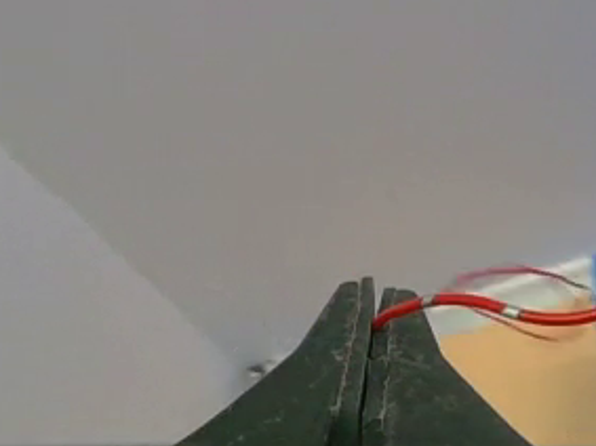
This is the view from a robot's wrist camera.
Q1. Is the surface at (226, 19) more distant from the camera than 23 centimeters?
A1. Yes.

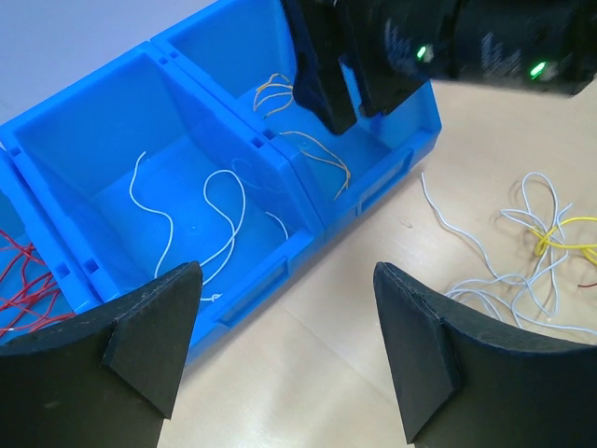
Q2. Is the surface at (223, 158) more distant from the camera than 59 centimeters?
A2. No.

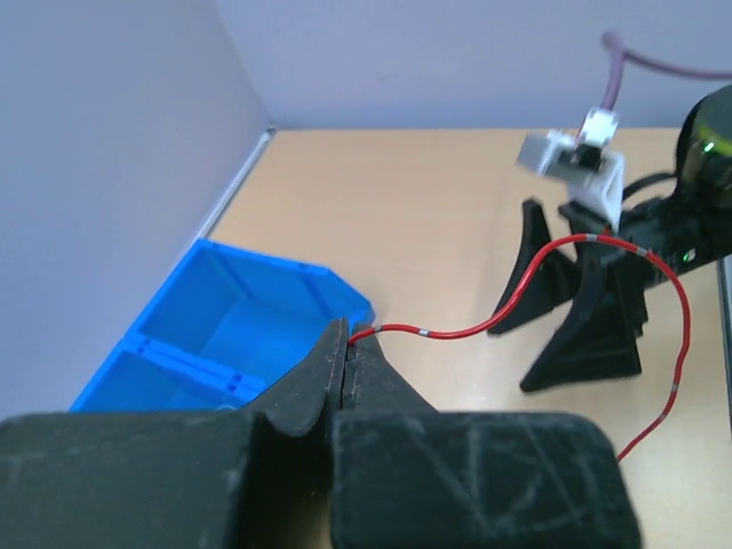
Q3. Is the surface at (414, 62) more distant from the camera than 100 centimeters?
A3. No.

